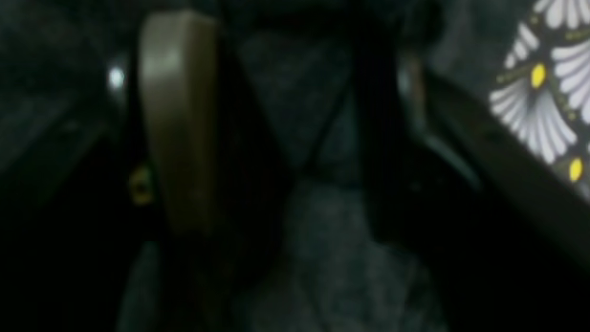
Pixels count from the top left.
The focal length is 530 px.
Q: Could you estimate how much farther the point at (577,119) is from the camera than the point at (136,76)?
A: 68 millimetres
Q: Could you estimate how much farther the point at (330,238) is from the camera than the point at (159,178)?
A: 44 millimetres
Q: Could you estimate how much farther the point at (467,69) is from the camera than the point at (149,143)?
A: 34 millimetres
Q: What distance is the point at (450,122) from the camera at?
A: 82 millimetres
